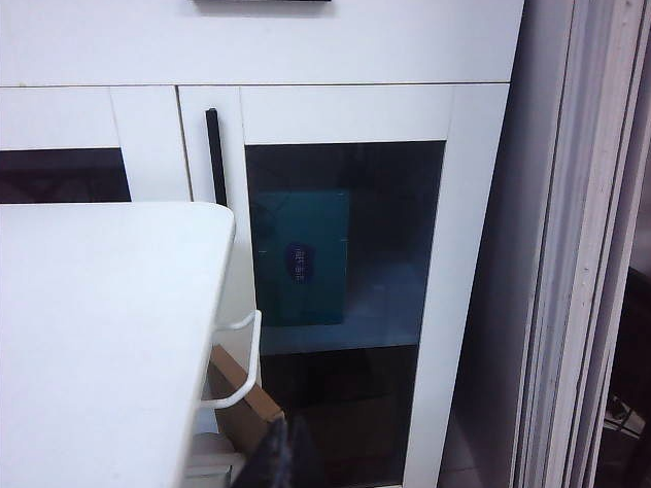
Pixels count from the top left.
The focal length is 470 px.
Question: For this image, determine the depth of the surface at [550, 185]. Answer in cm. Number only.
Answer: 54.3

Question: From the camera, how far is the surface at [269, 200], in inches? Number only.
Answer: 24.6

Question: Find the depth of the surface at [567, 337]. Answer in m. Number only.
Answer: 0.576

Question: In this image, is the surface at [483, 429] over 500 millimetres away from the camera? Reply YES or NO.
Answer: YES.

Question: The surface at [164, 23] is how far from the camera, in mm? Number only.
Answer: 496

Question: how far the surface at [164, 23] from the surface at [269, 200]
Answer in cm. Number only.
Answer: 23.6

